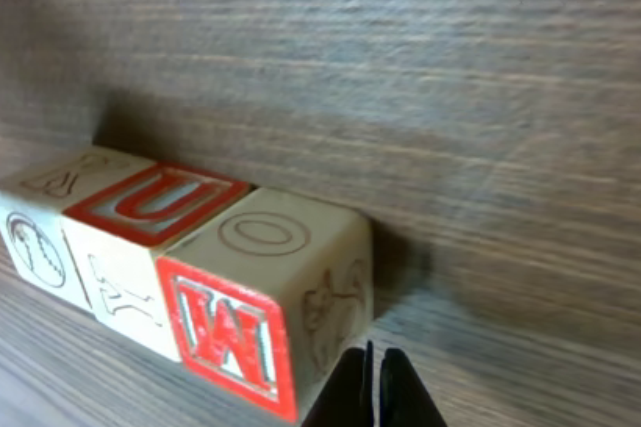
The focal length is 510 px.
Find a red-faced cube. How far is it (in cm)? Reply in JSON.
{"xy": [266, 274], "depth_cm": 8.8}
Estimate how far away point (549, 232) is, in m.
0.09
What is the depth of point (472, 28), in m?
0.08
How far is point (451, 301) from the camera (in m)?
0.10
